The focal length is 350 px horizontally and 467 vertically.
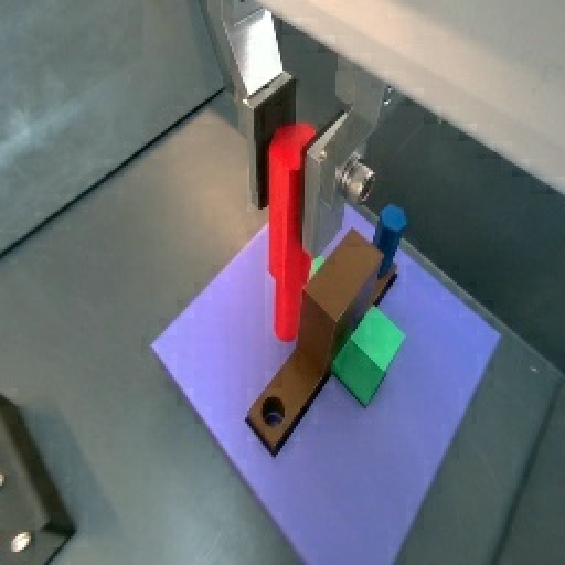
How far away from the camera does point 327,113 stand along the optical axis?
449 mm

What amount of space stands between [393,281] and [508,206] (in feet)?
0.407

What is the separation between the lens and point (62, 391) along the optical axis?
0.345 m

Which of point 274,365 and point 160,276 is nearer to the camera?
point 274,365

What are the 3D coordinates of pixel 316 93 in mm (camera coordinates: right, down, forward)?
(53, -184, 446)

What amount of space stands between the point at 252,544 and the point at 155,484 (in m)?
0.096

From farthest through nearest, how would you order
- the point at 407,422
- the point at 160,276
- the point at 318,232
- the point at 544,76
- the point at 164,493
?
the point at 160,276
the point at 164,493
the point at 407,422
the point at 318,232
the point at 544,76

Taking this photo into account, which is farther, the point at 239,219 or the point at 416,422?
the point at 239,219

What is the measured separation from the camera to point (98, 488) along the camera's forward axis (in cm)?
30.8

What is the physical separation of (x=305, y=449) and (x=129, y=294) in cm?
24.3

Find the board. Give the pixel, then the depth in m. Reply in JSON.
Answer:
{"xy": [453, 387], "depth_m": 0.299}

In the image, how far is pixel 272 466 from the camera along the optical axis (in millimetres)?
269

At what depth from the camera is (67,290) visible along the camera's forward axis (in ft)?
1.297

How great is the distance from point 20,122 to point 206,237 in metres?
0.247

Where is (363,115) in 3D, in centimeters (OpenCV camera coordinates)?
(2.7, -3.9, 10.7)

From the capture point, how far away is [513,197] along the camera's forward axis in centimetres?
32.9

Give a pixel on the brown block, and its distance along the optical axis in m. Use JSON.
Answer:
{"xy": [321, 336], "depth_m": 0.259}

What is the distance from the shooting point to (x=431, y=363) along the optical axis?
1.011 ft

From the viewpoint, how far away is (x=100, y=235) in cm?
43.0
